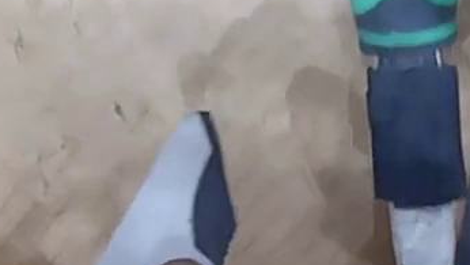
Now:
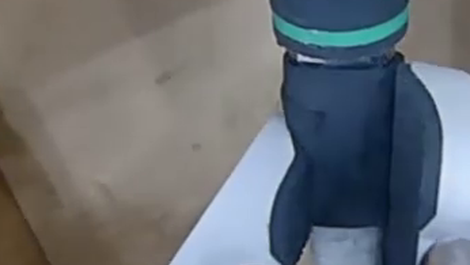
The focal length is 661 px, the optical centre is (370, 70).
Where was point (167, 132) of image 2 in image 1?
out of view
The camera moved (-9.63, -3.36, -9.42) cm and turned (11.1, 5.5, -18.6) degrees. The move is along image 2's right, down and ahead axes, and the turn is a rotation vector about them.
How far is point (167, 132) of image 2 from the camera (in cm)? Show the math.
Same point in image 1: out of view, so can't triangulate
Depth ≈ 25.3 cm
